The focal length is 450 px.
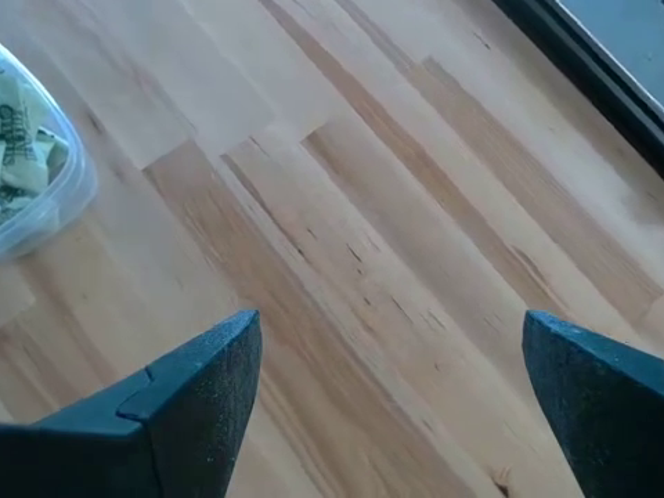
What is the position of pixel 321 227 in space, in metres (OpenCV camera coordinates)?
(-0.006, -0.013, 0.282)

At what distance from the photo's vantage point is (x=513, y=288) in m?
0.280

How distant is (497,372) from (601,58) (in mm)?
229

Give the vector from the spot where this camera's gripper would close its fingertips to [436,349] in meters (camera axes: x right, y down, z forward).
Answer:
(0.047, 0.042, 0.161)

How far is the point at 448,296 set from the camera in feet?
0.907

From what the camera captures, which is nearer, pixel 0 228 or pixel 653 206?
pixel 0 228

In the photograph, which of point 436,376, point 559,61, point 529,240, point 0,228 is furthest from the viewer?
point 559,61

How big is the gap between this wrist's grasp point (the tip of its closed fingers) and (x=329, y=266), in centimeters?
17.0

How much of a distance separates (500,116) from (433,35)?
0.250 ft

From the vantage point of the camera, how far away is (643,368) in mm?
72

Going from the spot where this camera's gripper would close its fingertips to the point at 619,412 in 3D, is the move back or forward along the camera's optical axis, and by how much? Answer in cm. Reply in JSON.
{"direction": "back", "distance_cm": 3.7}

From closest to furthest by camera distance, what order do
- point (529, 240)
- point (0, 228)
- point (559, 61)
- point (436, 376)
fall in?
point (0, 228) → point (436, 376) → point (529, 240) → point (559, 61)

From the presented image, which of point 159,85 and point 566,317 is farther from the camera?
point 159,85

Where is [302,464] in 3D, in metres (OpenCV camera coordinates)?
(-0.016, 0.120, 0.251)

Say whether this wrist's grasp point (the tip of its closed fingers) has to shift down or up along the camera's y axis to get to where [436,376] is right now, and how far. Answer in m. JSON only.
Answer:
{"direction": "down", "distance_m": 0.058}

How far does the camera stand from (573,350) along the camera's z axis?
8.3 cm

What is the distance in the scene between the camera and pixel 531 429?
261mm

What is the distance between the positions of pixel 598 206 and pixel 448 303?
12.7cm

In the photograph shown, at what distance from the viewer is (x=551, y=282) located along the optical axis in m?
0.281

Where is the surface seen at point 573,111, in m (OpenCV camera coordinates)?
(0.172, -0.098, 0.310)

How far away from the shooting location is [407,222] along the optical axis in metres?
0.285

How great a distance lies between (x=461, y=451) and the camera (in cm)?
25.6

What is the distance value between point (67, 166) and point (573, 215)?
1.005 feet

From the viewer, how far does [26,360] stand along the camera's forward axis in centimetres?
25.6

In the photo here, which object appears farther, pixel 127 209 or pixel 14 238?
pixel 127 209

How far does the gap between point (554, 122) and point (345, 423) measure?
9.68 inches

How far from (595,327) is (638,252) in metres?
0.062
